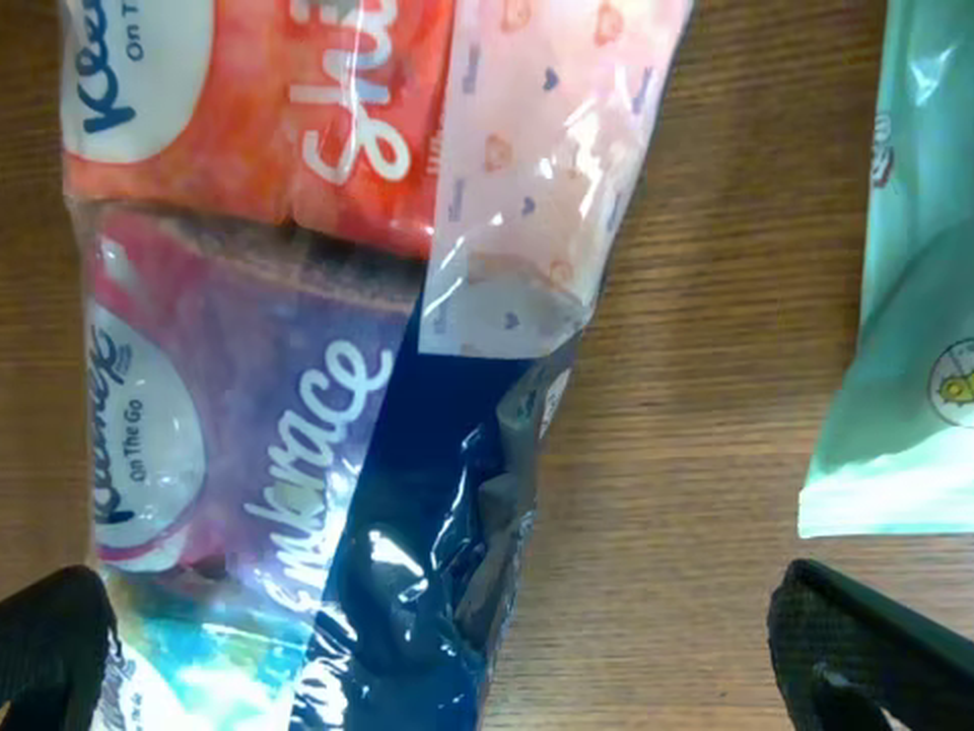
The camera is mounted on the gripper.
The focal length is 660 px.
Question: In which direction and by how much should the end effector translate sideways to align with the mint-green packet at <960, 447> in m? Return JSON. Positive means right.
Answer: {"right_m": 0.075}

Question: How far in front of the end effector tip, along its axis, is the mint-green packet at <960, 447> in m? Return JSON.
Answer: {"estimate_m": 0.010}

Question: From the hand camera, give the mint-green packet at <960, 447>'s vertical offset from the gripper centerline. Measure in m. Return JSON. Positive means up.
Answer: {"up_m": 0.019}

